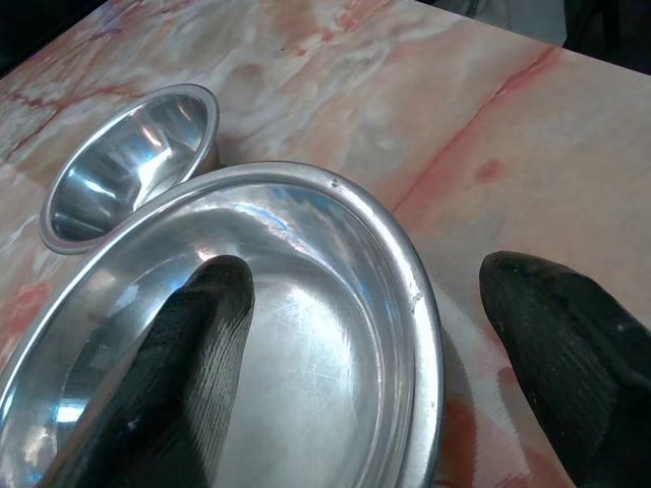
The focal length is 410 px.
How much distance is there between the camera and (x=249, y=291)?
9.7 cm

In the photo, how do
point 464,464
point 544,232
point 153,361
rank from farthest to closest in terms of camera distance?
point 544,232 > point 464,464 > point 153,361

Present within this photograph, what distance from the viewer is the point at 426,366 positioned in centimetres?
9.7

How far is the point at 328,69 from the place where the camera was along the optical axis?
0.893 ft

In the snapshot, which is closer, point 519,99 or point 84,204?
point 519,99

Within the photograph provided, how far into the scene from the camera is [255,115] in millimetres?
277

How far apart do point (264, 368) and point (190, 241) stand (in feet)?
0.207

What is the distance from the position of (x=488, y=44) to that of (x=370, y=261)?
0.527 ft

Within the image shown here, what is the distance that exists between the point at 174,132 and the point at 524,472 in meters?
0.241

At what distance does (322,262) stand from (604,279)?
9.3cm

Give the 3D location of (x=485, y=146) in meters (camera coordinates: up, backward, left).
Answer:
(0.041, -0.180, -0.071)

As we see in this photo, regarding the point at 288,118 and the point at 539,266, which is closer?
the point at 539,266

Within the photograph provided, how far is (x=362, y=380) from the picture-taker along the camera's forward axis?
136mm

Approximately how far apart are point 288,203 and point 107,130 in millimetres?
174

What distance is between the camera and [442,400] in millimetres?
93

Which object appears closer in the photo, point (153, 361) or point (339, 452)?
point (153, 361)

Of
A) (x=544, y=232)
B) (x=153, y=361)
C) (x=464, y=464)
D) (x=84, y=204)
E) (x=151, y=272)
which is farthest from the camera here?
(x=84, y=204)

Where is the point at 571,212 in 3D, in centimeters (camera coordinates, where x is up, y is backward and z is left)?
(0.9, -14.6, -8.9)

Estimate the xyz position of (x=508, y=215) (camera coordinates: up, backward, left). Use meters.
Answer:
(0.009, -0.157, -0.071)

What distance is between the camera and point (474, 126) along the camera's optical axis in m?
0.190

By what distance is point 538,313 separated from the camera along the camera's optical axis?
75 millimetres

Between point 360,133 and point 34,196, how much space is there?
1.024 feet

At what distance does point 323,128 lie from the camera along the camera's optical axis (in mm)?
238
